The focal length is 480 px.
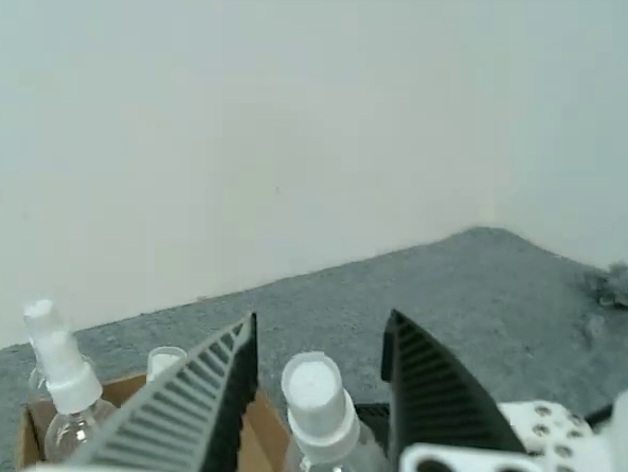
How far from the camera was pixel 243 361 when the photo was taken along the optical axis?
111 millimetres

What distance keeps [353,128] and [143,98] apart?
0.817 ft

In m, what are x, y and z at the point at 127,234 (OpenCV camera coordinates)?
(-0.197, -0.001, 0.502)

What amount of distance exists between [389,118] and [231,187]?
0.22m

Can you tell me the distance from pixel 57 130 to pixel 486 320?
0.42 meters

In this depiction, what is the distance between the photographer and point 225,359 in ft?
0.34

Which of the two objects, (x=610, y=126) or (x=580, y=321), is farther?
(x=610, y=126)

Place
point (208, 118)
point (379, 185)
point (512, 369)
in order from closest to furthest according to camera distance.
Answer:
point (512, 369) < point (208, 118) < point (379, 185)

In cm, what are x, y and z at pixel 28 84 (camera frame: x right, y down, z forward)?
(-24.4, -12.9, 40.6)

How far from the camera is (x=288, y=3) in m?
0.49

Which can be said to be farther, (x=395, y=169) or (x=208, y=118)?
(x=395, y=169)

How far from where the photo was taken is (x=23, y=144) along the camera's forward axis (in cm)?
42.1

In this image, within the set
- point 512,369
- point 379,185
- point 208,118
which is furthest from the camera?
point 379,185

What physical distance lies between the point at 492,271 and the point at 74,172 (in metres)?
0.42

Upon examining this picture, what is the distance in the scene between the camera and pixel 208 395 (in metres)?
0.09

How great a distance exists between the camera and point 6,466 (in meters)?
0.32

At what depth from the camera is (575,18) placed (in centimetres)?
57.6

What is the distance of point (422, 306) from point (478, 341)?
0.191 feet

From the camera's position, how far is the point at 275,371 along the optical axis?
37.3 cm

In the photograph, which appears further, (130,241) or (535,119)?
(535,119)

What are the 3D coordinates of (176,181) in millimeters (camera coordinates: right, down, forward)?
(-147, -58, 507)

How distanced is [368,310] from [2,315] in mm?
356

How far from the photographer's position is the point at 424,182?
681 millimetres
